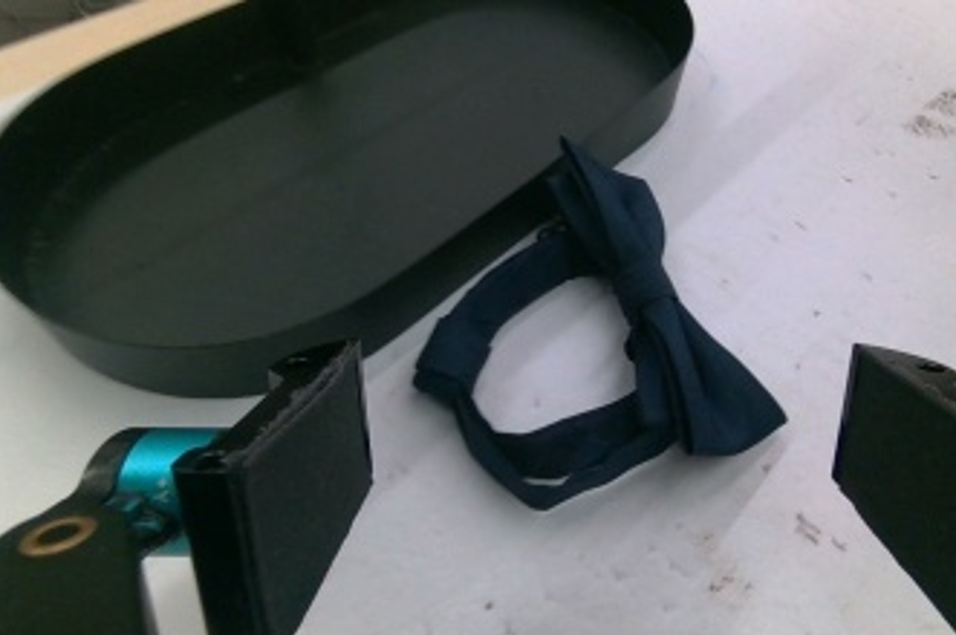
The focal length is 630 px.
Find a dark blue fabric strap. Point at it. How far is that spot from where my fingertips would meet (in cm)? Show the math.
Where the fingertips would meet: at (597, 381), depth ≈ 11.2 cm
Dark blue fabric strap: at (700, 402), depth ≈ 17.5 cm
Forward = object depth - fingertip depth = 17.5 - 11.2 = 6.3 cm
Right of the fingertips ≈ 3.5 cm
Down from the fingertips ≈ 1.0 cm
Distance = √(forward² + right² + down²) = √(6.3² + 3.5² + 1.0²) = 7.3 cm
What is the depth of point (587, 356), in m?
0.208
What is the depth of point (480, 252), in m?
0.212
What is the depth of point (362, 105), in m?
0.272
